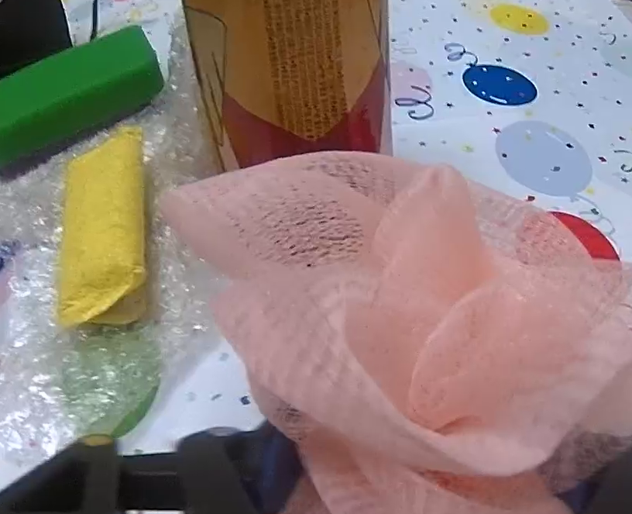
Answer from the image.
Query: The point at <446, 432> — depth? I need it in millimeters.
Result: about 90 mm
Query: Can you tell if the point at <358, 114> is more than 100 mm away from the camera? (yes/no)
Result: yes
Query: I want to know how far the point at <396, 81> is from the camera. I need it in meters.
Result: about 0.318 m
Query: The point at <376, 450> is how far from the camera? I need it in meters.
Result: about 0.094 m
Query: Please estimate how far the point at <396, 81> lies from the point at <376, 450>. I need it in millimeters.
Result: about 263 mm
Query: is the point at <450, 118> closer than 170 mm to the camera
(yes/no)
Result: no
